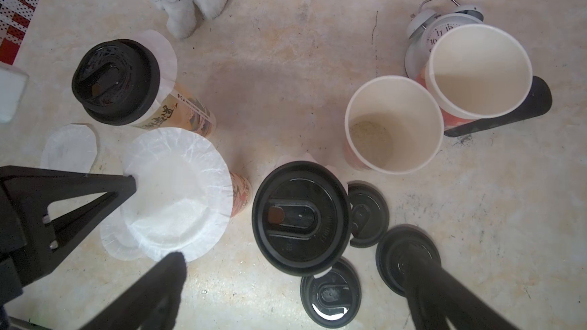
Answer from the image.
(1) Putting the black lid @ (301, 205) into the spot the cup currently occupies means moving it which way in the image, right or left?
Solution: right
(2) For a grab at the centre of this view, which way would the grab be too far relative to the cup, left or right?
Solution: left
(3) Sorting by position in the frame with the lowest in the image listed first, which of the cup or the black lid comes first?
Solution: the black lid
